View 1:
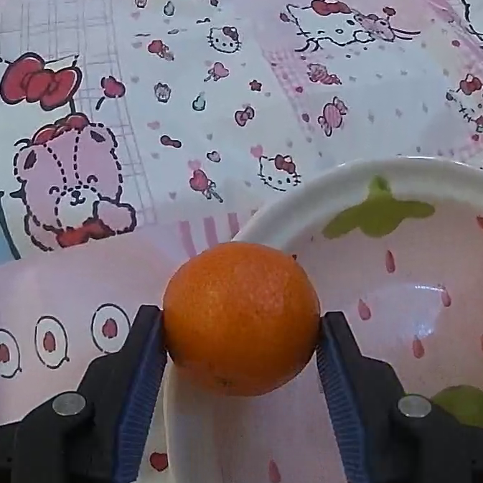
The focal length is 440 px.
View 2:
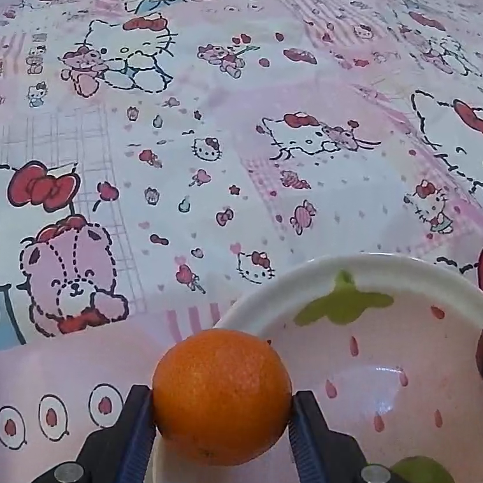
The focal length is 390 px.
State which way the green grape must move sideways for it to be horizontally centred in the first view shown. left
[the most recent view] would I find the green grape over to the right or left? right
